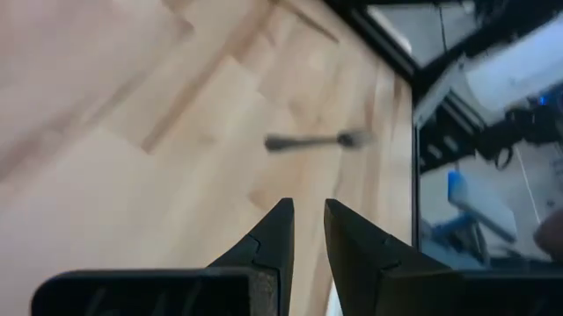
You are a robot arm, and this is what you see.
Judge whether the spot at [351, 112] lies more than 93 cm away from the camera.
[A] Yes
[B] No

[B] No

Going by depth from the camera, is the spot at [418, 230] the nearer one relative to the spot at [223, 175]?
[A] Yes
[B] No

[B] No

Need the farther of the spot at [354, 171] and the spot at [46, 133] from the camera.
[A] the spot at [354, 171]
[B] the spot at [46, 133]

[A] the spot at [354, 171]

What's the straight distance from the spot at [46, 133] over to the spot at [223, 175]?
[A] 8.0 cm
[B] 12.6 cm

[B] 12.6 cm

